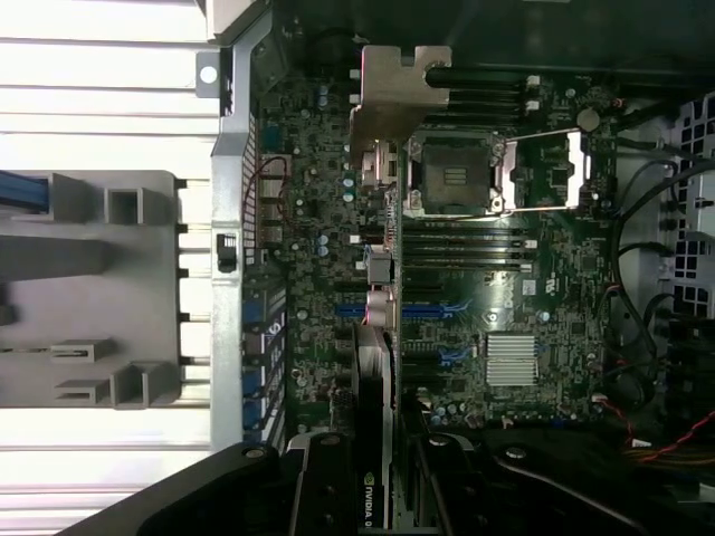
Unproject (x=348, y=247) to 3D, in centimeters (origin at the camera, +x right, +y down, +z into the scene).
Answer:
(-0.7, -2.2, 37.5)

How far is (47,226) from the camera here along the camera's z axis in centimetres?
38.1

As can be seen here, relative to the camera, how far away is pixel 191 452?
0.399 metres

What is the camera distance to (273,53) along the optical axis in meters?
0.273

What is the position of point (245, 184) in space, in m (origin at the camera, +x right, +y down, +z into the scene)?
(-0.060, -0.048, 0.237)

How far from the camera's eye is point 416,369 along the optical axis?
0.383 m

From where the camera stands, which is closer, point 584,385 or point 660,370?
point 660,370

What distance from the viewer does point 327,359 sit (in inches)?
15.01

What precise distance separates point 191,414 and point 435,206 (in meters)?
0.287

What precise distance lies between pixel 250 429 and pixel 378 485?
15.2 cm

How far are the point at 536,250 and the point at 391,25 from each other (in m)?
0.216

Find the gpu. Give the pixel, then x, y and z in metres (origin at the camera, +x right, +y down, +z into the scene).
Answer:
[379,370], at (0.007, 0.031, 0.142)

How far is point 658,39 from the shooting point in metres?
0.318

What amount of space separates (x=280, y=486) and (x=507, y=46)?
34.8 centimetres

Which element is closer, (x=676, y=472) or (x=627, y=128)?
(x=676, y=472)

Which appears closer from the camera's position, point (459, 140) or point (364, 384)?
point (364, 384)

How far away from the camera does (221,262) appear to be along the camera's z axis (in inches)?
8.87

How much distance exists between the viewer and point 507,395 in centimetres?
38.7
